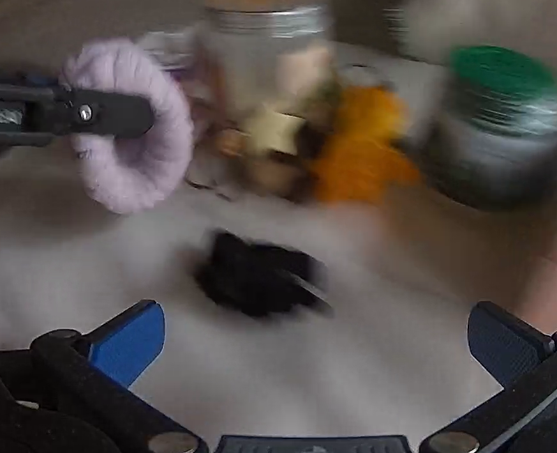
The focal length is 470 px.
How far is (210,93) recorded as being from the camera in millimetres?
279

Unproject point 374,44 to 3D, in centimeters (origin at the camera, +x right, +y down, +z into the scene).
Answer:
(12.8, -24.6, 60.4)

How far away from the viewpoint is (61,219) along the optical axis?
264 mm

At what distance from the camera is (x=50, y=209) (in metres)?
0.270

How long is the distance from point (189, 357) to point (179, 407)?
0.078 ft

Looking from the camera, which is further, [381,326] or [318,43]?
[318,43]

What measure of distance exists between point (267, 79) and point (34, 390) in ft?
0.710

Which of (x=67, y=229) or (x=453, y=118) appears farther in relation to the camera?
(x=67, y=229)

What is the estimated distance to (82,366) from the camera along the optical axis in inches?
3.05

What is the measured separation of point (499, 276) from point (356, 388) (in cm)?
9.7

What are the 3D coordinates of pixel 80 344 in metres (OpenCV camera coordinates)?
(-0.042, 0.025, 0.092)

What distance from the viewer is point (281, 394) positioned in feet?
0.602

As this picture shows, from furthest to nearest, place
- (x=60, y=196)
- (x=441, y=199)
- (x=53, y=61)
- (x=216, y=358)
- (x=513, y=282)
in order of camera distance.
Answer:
(x=53, y=61)
(x=60, y=196)
(x=441, y=199)
(x=513, y=282)
(x=216, y=358)

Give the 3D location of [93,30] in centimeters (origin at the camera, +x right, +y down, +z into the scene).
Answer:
(-32.7, -33.2, 73.2)

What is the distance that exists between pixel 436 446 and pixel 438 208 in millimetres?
221

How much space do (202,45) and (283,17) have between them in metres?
0.055

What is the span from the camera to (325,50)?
274 mm

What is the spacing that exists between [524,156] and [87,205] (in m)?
0.248

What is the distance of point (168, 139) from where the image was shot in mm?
211

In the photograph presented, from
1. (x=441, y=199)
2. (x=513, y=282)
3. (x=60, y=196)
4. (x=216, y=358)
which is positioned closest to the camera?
(x=216, y=358)

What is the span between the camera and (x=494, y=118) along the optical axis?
21.1 cm

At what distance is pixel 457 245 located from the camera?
9.40 inches
